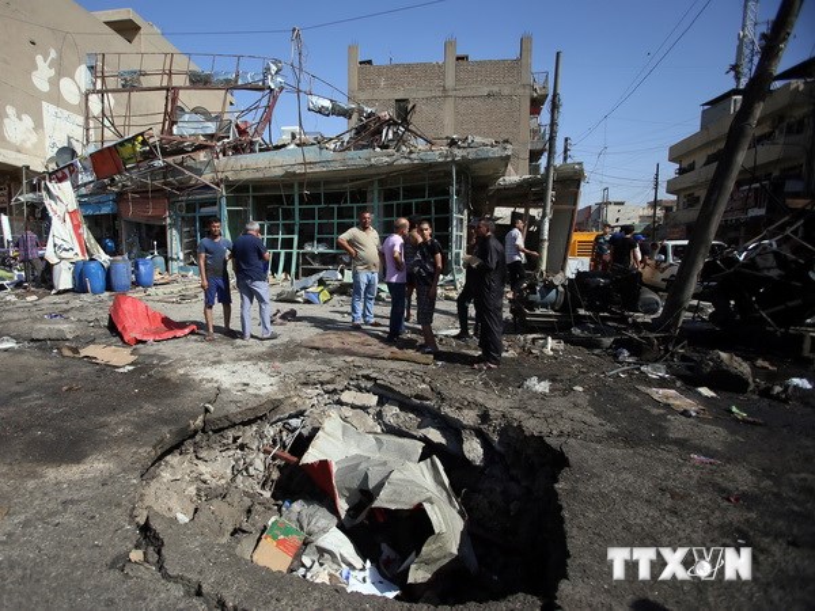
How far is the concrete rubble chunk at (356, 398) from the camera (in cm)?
429.7
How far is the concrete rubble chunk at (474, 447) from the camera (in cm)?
367.8
